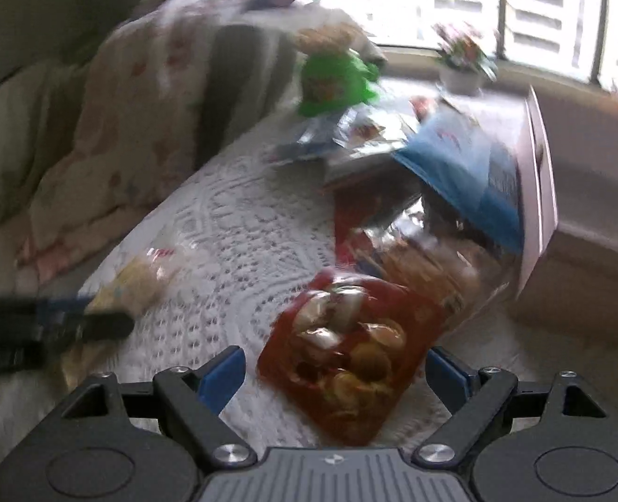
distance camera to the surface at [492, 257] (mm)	173
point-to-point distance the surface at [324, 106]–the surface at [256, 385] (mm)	303
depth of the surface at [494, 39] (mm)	1717
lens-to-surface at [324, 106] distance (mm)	361
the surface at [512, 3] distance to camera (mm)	1544
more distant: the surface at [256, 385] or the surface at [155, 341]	surface at [155, 341]
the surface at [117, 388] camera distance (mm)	77
